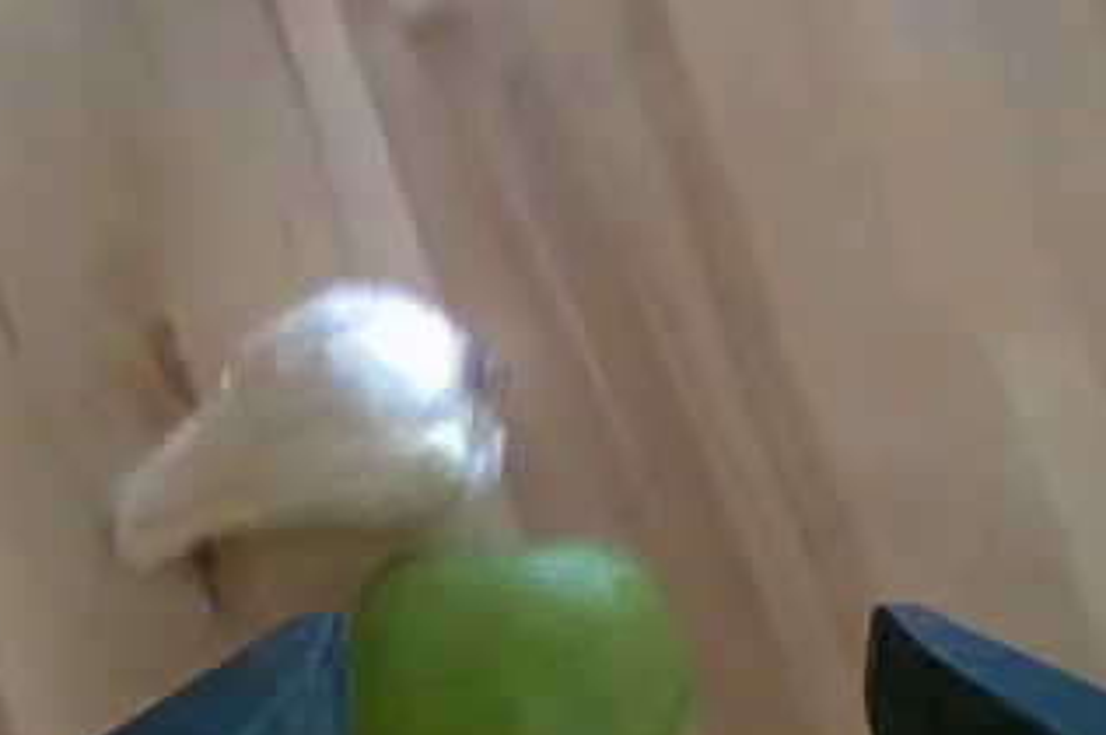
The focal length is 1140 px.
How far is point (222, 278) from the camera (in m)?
0.194
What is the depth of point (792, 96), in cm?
20.0
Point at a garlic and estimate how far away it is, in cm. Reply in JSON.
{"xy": [348, 439], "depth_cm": 15.7}
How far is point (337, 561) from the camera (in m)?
0.191
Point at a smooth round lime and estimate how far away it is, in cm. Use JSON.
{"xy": [512, 652], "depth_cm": 15.2}
